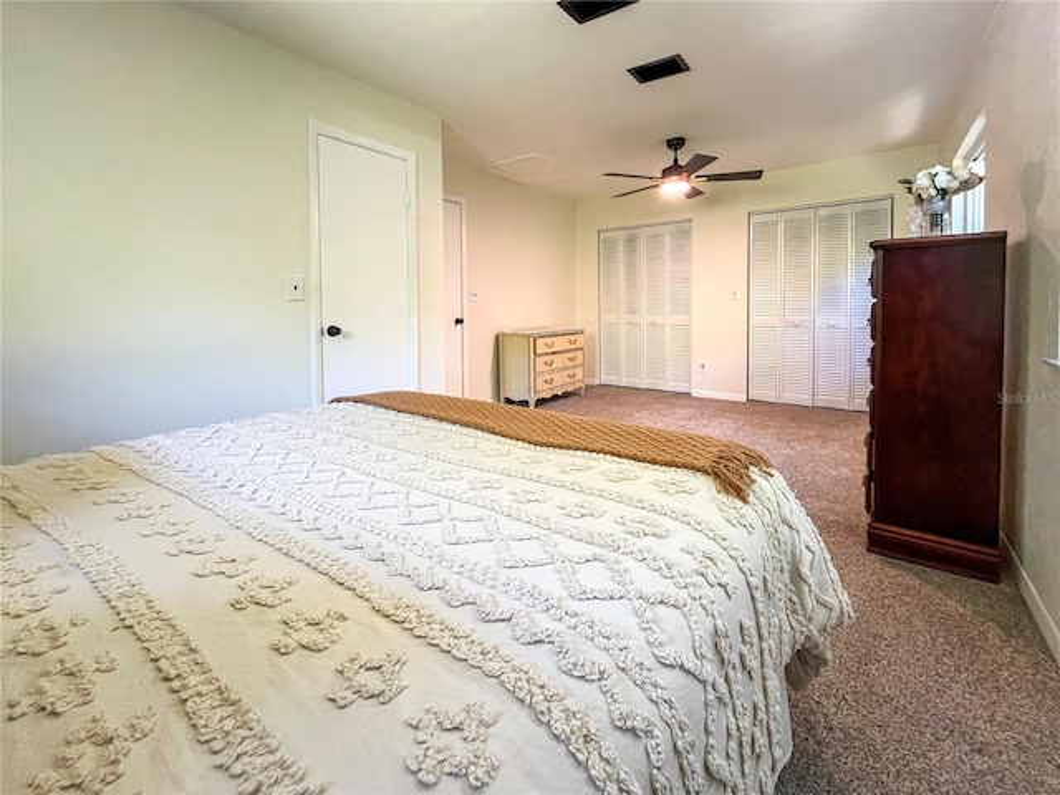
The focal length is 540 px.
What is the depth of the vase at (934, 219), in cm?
245.1
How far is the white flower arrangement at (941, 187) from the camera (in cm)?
240.6
